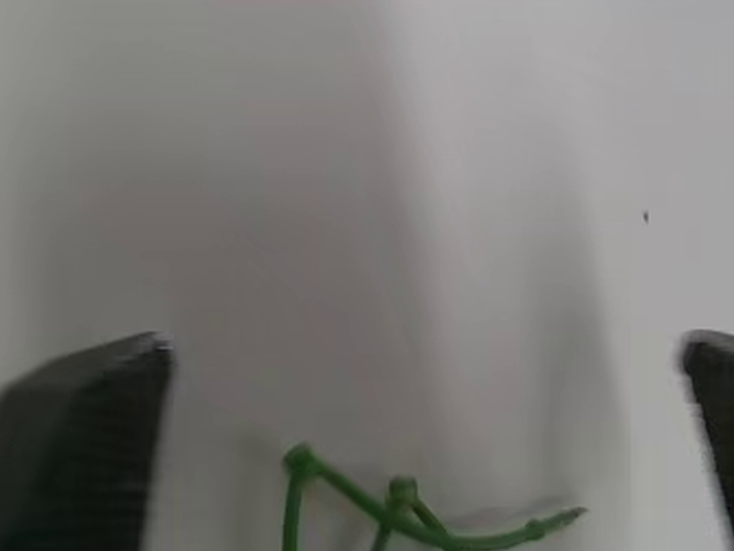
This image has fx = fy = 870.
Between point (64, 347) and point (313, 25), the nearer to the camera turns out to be point (64, 347).
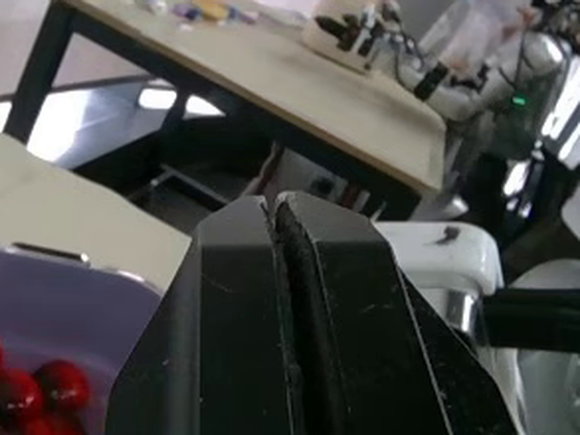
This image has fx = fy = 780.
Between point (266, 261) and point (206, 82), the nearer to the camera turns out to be point (266, 261).
